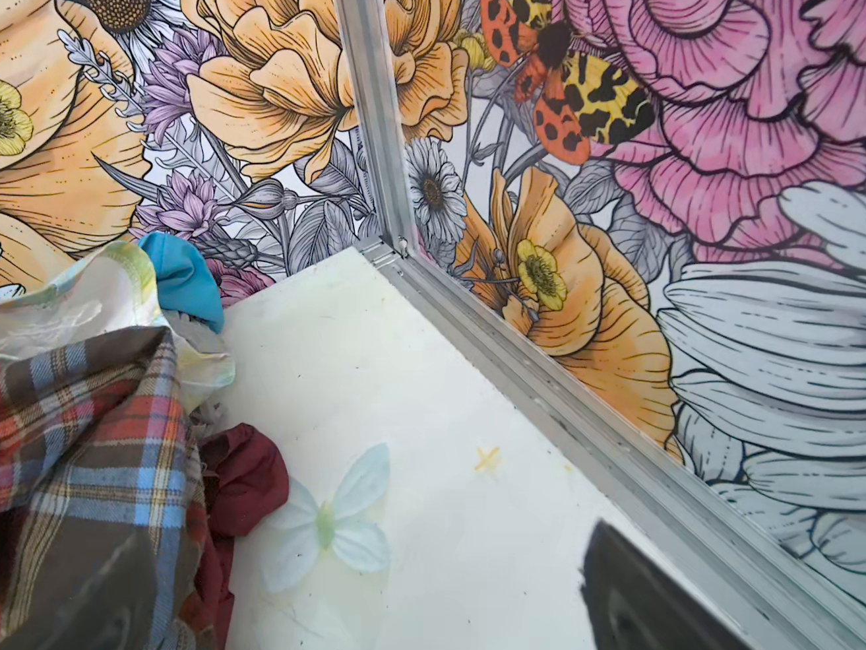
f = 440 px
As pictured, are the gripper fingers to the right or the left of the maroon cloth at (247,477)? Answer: right
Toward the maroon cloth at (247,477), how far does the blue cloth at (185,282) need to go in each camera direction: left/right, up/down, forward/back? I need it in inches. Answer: 3.2 to the right / 5.4 down / 3.4 back
